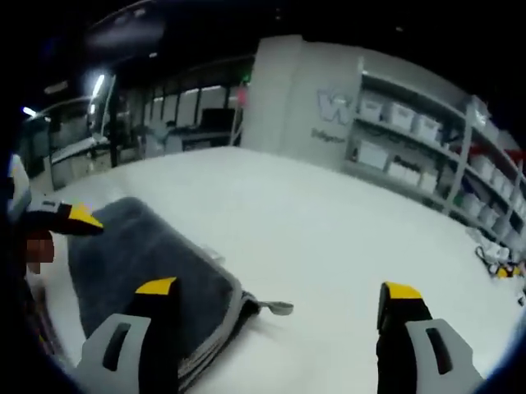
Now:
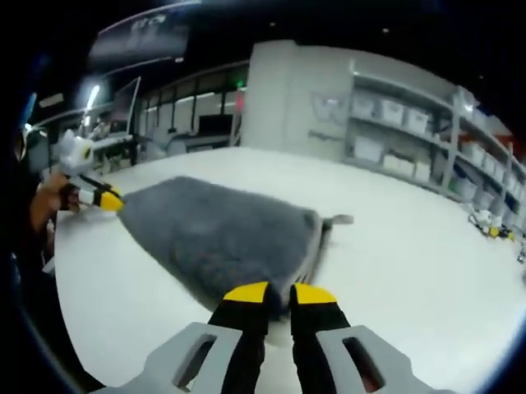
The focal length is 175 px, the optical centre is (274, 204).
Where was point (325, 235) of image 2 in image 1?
[247, 319]
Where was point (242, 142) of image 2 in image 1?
[242, 138]
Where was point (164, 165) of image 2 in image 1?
[139, 171]
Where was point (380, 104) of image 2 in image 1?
[389, 107]
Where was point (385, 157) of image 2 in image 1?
[391, 164]
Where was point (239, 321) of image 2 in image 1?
on the gripper
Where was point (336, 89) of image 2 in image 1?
[343, 88]
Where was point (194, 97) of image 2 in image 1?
[199, 89]
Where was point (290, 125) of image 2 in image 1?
[293, 123]
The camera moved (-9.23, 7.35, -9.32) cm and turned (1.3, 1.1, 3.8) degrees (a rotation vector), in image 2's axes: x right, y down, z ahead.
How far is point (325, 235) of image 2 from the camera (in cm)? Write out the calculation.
Same point in image 1: (247, 319)
Lens distortion: too large to triangulate
Estimated depth ≈ 23.4 cm
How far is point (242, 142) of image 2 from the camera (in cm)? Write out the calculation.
Same point in image 1: (242, 138)
Lens distortion: small
Without the rotation = (242, 138) rotated by (-1.3, -1.1, -3.8) degrees = (235, 145)
Parallax in x = 235 − 242 = -7 px, too small to triangulate
Estimated depth ≈ 277.8 cm
